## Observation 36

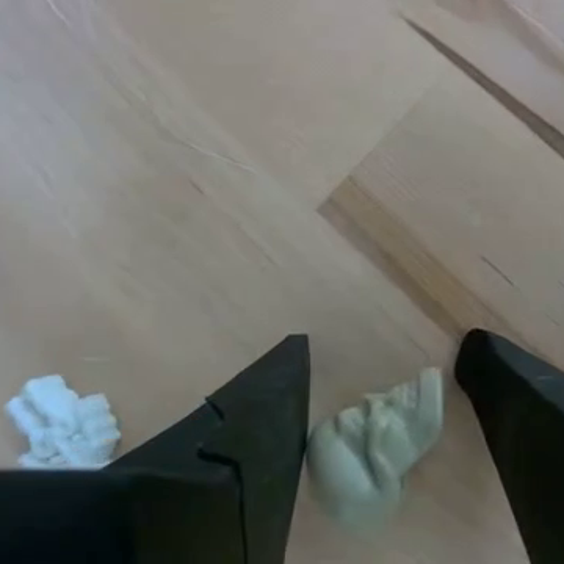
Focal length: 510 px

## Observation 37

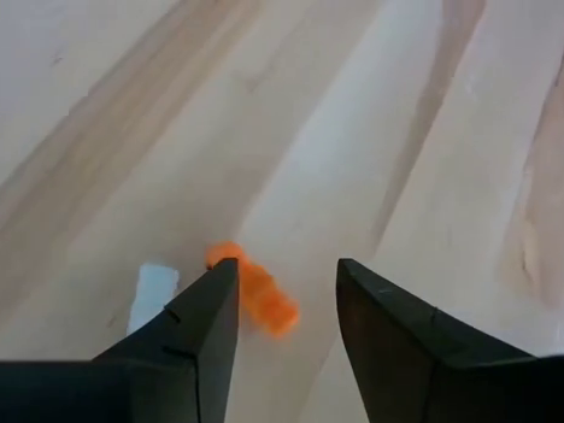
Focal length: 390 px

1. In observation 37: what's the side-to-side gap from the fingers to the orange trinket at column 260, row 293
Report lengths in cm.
left 1 centimetre
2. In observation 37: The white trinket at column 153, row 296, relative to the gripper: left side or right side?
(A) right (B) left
(B)
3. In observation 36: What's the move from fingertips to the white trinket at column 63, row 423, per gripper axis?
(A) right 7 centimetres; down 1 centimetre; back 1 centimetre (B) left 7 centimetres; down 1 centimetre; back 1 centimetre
(B)
